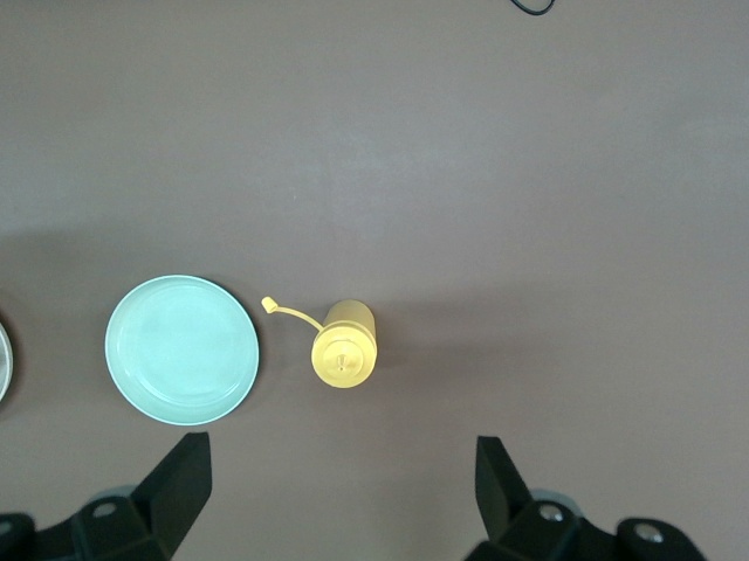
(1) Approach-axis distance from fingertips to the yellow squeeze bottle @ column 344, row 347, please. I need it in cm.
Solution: 25.7cm
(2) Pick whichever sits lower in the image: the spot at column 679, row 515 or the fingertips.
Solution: the spot at column 679, row 515
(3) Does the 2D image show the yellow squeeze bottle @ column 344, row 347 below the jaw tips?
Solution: no
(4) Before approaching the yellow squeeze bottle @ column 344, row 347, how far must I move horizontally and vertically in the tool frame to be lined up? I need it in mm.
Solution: 17mm left; 31mm down
